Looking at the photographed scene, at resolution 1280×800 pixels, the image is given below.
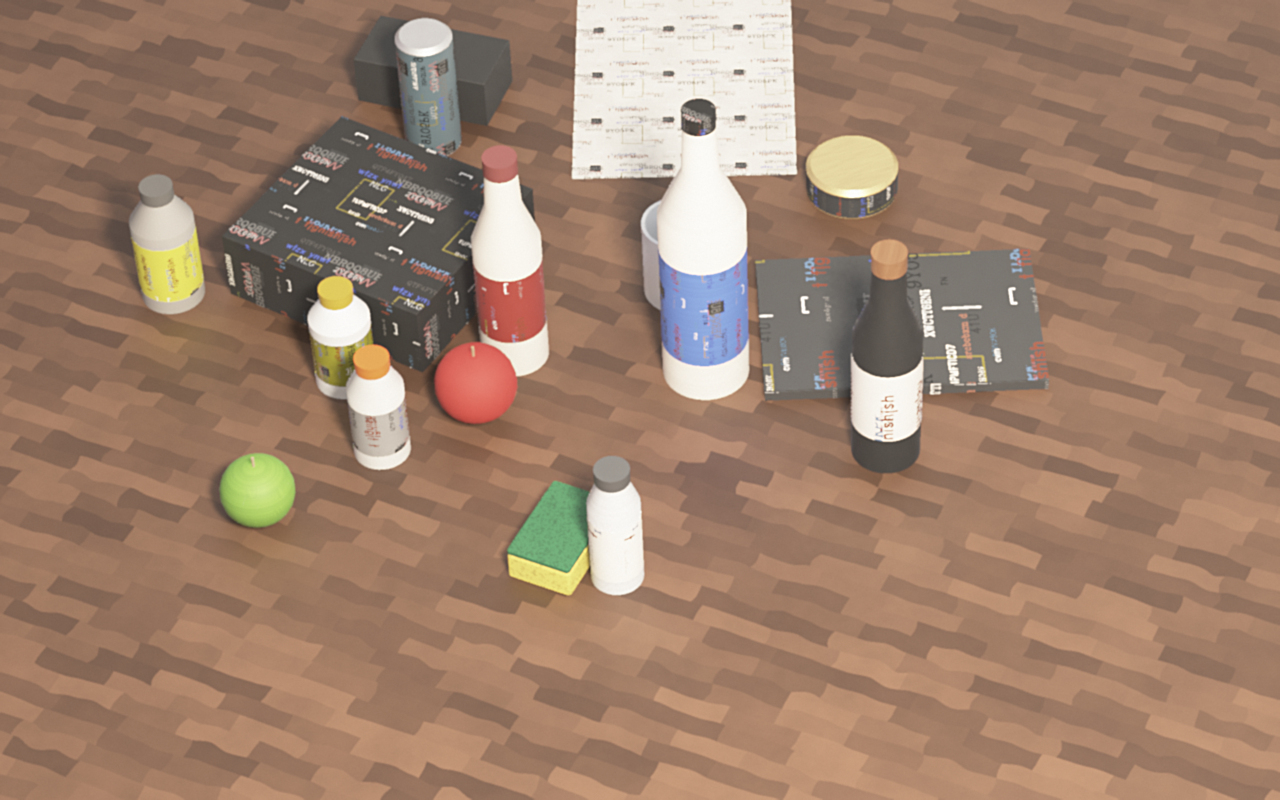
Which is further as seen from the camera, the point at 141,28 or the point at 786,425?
the point at 141,28

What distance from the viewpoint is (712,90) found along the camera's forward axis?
11.489 ft

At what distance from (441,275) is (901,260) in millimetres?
458

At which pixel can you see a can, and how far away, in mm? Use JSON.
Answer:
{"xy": [428, 85], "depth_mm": 3375}

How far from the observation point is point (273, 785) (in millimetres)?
2911

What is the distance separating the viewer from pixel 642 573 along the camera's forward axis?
3.05m

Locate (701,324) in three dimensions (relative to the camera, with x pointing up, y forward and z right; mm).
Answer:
(65, 3140, 53)

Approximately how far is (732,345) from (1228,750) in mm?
573

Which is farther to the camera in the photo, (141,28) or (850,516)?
(141,28)

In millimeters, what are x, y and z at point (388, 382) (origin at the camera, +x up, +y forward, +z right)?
(15, 3102, -214)

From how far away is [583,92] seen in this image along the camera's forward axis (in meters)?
3.51

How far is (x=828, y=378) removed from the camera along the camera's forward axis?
3.20 m

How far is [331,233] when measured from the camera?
3267 mm

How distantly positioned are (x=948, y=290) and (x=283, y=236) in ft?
1.97

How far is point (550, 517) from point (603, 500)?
0.10 m

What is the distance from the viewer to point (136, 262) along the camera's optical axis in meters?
3.29

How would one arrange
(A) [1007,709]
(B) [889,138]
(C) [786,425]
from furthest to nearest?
1. (B) [889,138]
2. (C) [786,425]
3. (A) [1007,709]

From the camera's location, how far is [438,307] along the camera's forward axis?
3221 millimetres
